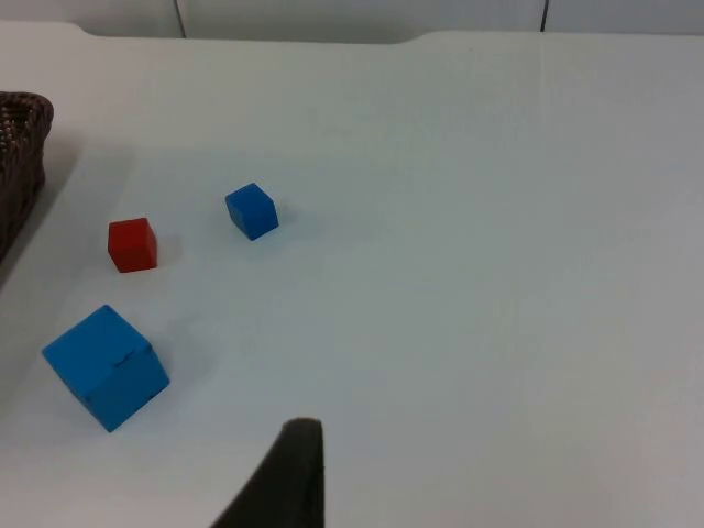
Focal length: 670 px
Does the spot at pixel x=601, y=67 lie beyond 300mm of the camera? Yes
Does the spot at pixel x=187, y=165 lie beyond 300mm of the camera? Yes
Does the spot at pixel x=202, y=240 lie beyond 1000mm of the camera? No
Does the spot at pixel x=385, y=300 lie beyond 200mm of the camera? Yes
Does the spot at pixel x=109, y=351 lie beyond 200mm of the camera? Yes
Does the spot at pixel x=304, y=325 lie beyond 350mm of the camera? Yes
